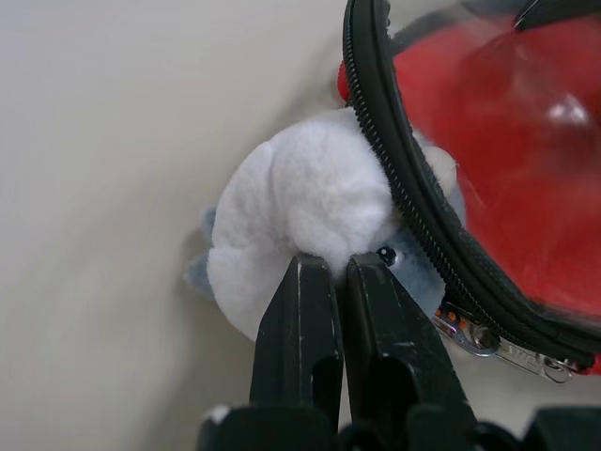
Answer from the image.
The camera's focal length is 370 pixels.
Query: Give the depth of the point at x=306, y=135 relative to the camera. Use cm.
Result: Around 9.6 centimetres.
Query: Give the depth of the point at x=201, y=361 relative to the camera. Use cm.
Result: Around 12.7 centimetres.
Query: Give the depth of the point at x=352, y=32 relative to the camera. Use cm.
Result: Around 8.8 centimetres.
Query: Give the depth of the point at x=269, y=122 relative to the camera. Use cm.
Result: Around 18.0 centimetres.
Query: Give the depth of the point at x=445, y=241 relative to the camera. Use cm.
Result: Around 8.8 centimetres.
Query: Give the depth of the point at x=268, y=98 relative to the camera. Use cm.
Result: Around 18.8 centimetres.
